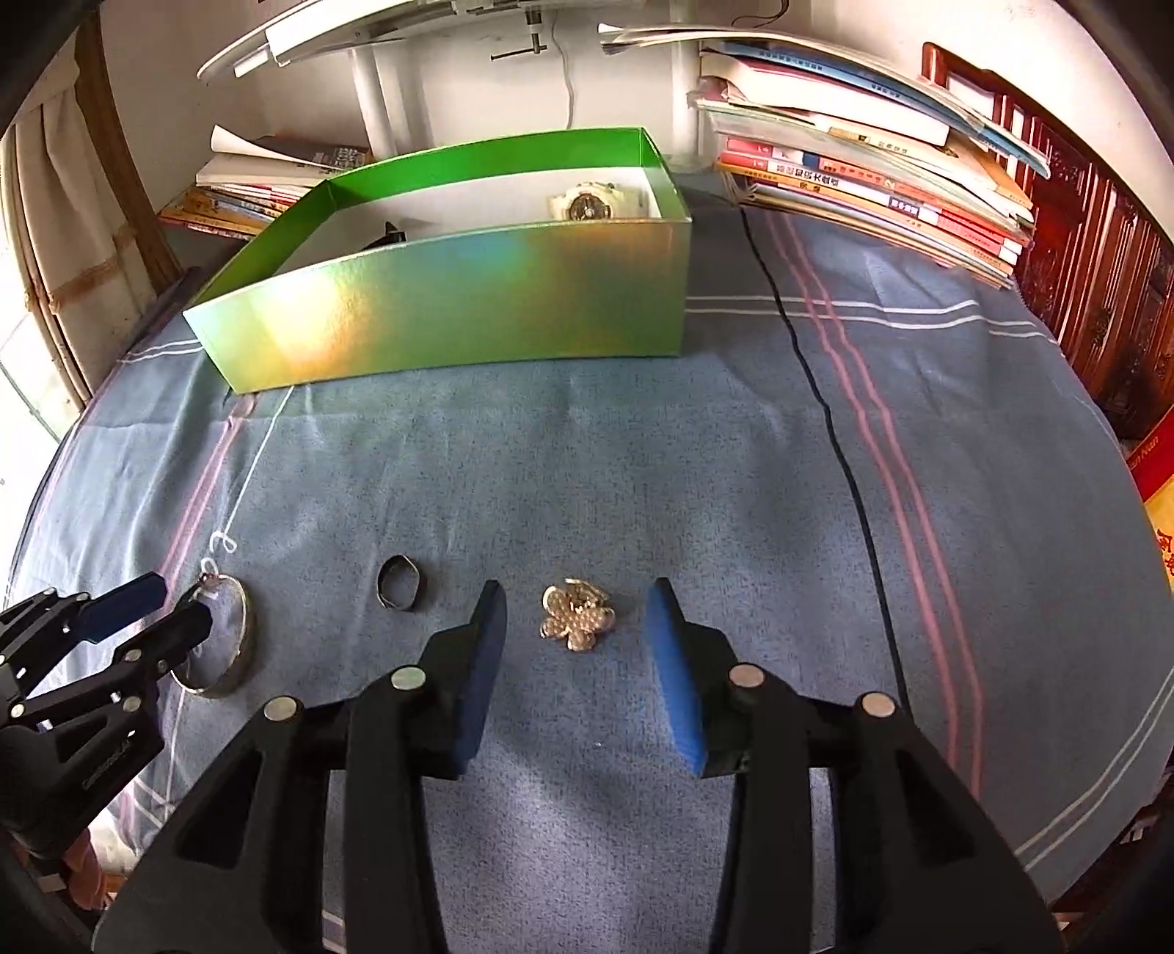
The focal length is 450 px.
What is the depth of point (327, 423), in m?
0.205
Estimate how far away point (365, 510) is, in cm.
17.3
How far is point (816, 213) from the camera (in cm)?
27.8
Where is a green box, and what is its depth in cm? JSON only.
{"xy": [527, 289], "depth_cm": 17.9}
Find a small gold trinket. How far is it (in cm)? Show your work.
Position in the image: (580, 617)
Edge pixels: (542, 598), (609, 630)
Apparent size = √((609 − 542)² + (630 − 598)²) = 74 px
Actual size ≈ 2.4 cm
Depth = focal length × actual size / apparent size = 450 × 2.4 / 74 = 14.6 cm
